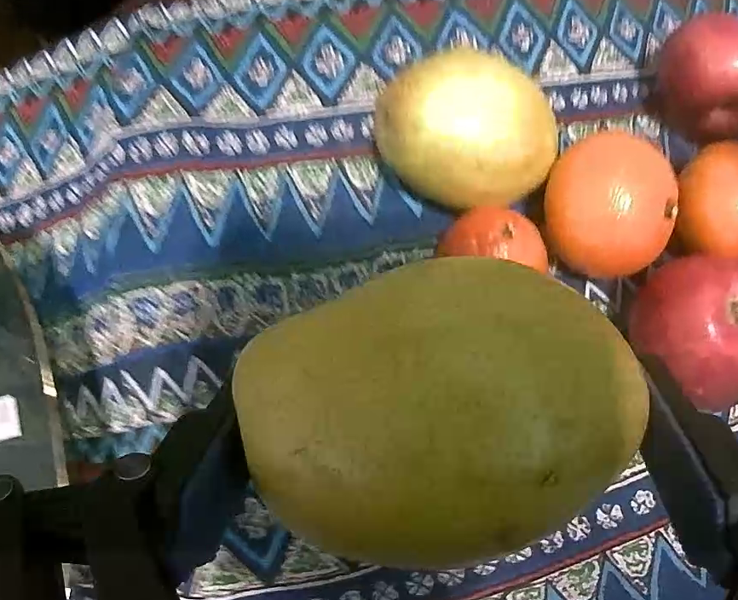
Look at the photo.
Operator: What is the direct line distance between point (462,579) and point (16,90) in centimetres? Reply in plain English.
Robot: I'd say 35.4cm.
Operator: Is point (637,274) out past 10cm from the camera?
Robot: Yep.
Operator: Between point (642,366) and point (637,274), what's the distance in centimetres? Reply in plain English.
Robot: Roughly 15.7cm in a straight line.
